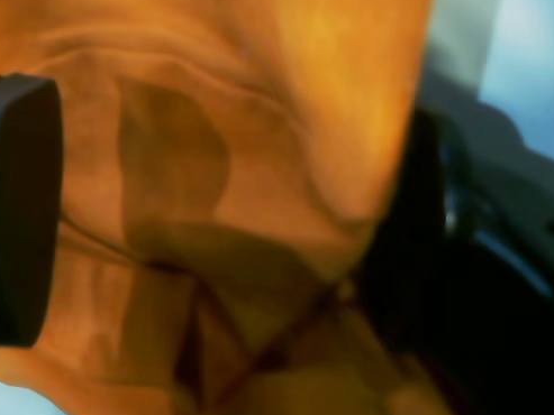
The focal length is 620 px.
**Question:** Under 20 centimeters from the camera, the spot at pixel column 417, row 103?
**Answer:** yes

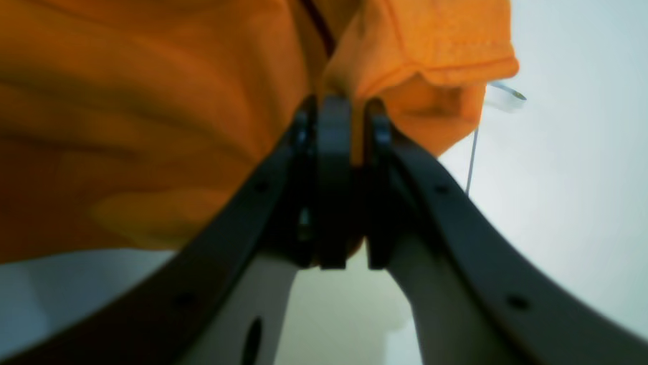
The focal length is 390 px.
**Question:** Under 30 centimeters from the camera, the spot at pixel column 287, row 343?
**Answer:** yes

